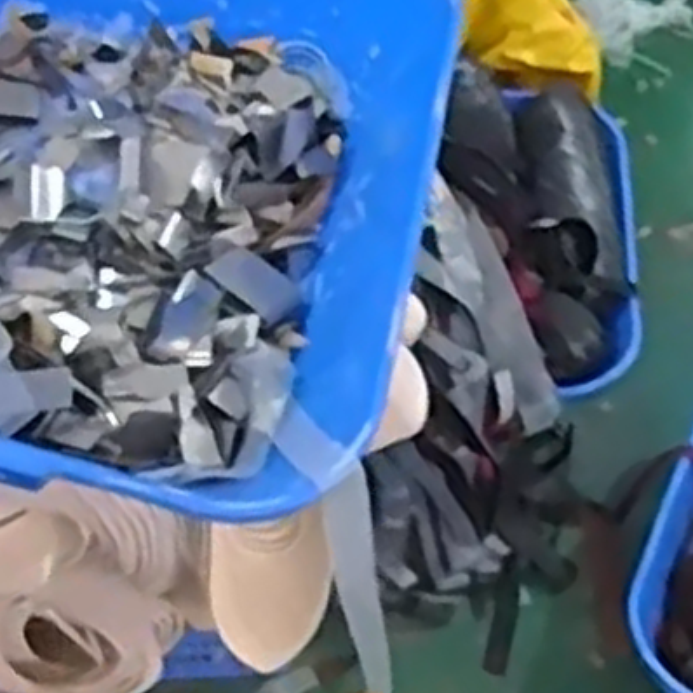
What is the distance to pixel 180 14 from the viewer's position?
113.5 cm

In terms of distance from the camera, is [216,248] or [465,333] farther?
[465,333]

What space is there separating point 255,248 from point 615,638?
78.5cm

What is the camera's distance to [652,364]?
175.8 cm

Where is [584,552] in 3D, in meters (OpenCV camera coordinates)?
(0.308, 0.272, 1.619)

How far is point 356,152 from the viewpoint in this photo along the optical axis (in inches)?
42.33

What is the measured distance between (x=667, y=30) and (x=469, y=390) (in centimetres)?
101.6

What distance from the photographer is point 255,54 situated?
113.9 cm

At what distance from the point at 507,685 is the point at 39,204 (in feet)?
2.904

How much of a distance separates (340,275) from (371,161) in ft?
0.340

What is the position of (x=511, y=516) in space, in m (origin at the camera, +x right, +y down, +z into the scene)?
(0.223, 0.234, 1.686)

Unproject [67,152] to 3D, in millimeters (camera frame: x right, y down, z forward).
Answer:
(-248, -172, 1064)

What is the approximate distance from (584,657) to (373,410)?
80.1 cm

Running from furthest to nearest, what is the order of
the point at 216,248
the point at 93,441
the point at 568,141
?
the point at 568,141 > the point at 216,248 > the point at 93,441

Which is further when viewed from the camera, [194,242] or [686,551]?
[686,551]

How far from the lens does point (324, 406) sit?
0.925 metres

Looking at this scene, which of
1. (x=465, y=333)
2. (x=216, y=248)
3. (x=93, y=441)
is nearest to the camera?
(x=93, y=441)

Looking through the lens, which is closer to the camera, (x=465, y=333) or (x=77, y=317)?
(x=77, y=317)

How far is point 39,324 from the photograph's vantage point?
957 mm

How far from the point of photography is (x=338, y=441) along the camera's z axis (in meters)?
0.874

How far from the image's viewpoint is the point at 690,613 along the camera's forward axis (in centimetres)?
147.9

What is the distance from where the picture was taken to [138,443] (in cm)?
94.2

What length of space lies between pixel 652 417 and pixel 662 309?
0.235m
